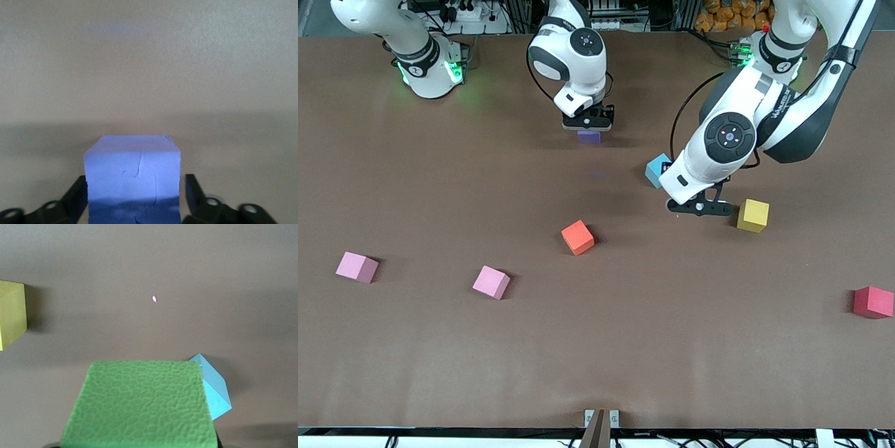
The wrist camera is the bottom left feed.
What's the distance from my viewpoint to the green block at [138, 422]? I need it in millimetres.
114
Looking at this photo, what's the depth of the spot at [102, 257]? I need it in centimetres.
32.8
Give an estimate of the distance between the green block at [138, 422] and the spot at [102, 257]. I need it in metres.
0.253
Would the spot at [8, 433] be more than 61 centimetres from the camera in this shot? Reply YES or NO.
NO
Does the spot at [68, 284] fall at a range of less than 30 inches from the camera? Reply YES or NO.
YES
